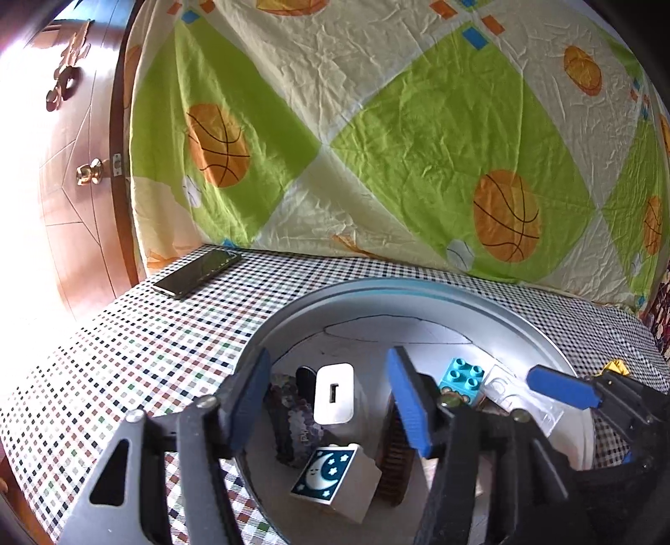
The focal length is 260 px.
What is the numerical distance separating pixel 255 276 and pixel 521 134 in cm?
49.3

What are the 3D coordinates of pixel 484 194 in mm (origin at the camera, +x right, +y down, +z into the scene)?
(250, -147, 333)

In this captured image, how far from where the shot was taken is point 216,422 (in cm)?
6.8

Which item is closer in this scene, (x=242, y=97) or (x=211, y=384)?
(x=211, y=384)

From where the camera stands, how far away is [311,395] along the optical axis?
0.16m

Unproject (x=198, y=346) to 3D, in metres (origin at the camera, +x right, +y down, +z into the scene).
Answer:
(-0.136, 0.063, 0.241)

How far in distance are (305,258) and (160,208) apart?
0.34 meters

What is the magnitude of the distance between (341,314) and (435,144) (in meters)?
0.29

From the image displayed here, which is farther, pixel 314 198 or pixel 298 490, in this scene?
pixel 314 198

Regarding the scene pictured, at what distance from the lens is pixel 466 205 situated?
1.147 feet

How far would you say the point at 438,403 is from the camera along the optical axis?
75mm

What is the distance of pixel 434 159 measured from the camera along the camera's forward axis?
32.7 cm

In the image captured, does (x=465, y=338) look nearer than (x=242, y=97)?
Yes

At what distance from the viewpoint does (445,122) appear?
293 millimetres

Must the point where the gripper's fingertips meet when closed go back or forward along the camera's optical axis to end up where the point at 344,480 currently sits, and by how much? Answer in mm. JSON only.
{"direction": "back", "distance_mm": 32}

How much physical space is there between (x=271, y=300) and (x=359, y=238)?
19.3 centimetres

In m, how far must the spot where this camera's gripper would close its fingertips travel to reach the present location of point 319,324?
0.12

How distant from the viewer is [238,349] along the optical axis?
0.803ft

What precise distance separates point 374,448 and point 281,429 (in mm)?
63

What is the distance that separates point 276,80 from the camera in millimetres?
310

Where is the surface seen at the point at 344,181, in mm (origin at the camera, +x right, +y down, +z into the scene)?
(27, -171, 391)

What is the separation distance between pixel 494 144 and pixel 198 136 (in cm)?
49.0

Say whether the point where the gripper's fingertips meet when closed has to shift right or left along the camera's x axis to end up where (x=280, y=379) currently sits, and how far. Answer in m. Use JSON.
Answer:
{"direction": "left", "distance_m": 0.033}

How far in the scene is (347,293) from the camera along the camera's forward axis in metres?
0.25

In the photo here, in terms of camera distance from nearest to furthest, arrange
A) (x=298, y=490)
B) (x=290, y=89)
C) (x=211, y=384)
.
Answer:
1. (x=298, y=490)
2. (x=211, y=384)
3. (x=290, y=89)

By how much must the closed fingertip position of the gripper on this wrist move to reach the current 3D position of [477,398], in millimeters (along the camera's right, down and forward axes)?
(110, 47, 22)

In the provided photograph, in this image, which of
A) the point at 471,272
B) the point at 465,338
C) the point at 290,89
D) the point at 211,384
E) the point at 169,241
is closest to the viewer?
the point at 211,384
